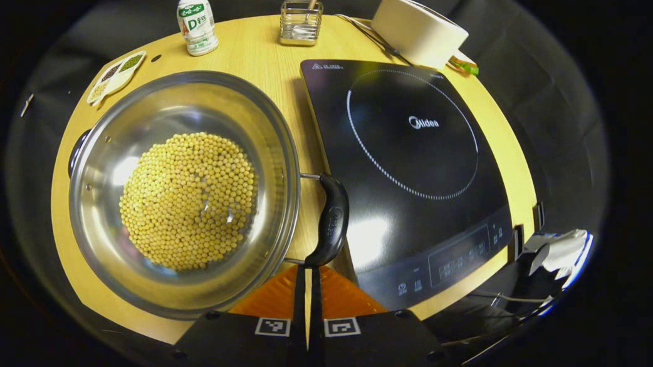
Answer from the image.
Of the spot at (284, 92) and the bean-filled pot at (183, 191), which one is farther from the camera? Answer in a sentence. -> It's the spot at (284, 92).
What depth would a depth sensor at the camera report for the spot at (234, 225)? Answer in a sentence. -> It's about 188 millimeters away.
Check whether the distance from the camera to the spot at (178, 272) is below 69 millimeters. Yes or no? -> no
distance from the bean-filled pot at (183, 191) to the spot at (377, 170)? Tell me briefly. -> 210 millimeters or so.
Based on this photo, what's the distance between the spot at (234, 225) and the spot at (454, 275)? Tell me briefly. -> Best guess: 255 millimeters.
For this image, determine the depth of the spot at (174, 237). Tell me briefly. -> About 167 millimeters.
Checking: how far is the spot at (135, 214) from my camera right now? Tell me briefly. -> 158 millimeters.
